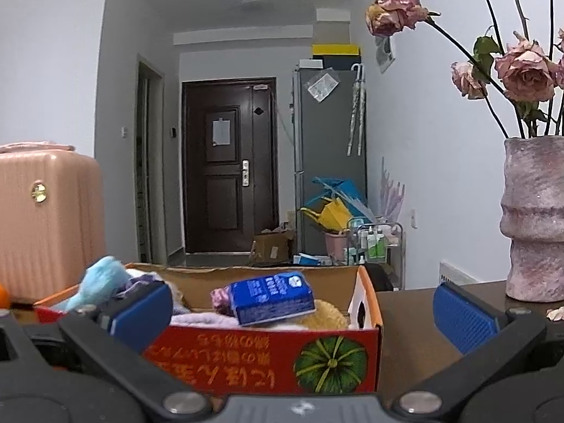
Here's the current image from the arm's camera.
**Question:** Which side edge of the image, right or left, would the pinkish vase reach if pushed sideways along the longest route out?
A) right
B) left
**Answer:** B

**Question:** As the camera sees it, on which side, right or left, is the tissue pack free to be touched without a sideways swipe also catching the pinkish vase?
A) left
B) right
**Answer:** A

